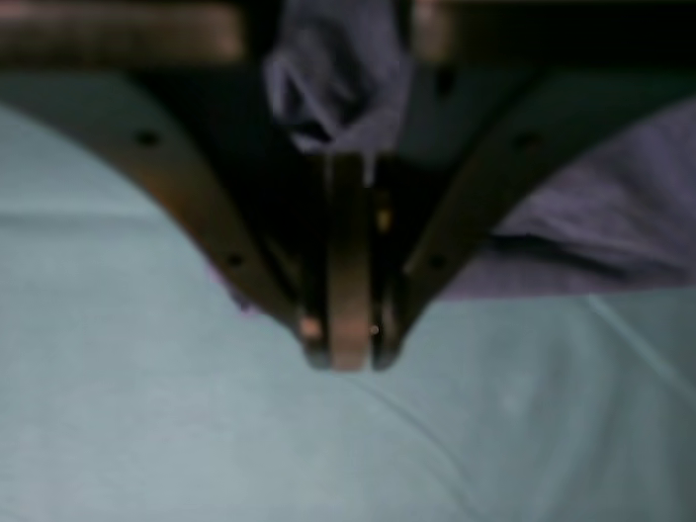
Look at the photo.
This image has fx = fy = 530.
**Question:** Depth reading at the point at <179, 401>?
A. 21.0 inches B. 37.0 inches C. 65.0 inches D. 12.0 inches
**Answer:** D

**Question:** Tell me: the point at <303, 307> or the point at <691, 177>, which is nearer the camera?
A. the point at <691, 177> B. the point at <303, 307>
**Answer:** B

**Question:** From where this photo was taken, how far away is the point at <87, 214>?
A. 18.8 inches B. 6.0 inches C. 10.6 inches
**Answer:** C

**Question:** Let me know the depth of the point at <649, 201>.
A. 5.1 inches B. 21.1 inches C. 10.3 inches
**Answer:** C

